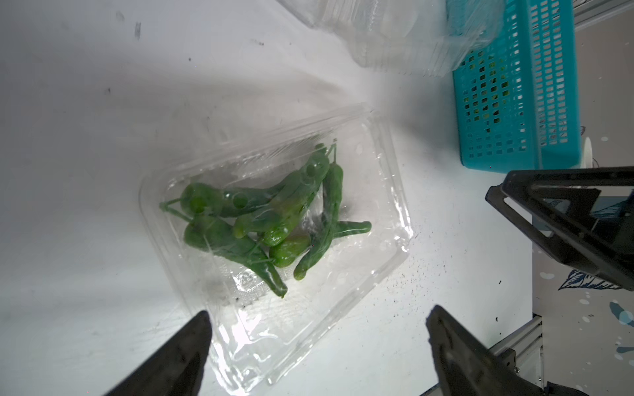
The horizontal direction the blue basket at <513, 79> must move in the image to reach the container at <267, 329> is left.
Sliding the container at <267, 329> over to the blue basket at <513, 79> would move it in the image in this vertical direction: up.
